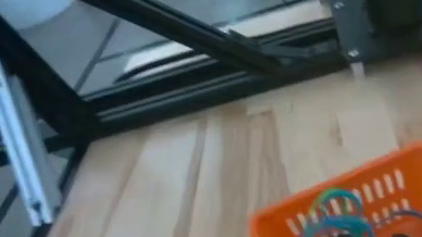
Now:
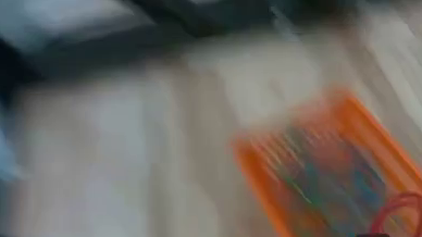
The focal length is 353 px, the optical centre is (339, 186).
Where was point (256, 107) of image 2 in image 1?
[310, 163]
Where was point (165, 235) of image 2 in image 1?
out of view
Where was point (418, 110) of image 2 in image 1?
out of view
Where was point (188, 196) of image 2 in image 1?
out of view
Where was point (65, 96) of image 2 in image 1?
[123, 144]
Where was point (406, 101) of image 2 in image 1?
out of view
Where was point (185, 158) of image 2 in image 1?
[215, 224]
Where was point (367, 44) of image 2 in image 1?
out of view
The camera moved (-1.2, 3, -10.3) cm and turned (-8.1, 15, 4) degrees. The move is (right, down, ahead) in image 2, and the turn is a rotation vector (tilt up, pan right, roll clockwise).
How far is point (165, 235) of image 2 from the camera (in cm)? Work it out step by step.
In image 1: out of view, so can't triangulate
Estimated depth ≈ 30.4 cm
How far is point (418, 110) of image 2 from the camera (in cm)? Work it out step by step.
In image 1: out of view, so can't triangulate
Estimated depth ≈ 36.4 cm
